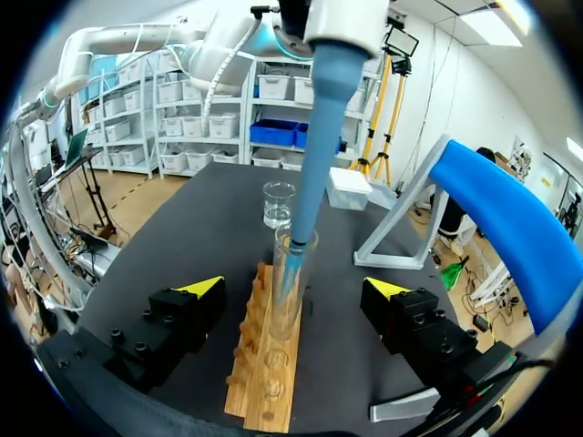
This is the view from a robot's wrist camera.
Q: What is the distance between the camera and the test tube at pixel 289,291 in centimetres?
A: 10.5
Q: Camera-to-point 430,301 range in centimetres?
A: 6.7
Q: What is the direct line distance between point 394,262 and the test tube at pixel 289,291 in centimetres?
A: 31.6
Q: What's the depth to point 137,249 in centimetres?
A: 29.0
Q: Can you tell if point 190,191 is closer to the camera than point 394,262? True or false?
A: false
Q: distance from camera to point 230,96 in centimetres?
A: 153.5
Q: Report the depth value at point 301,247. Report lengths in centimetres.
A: 9.0
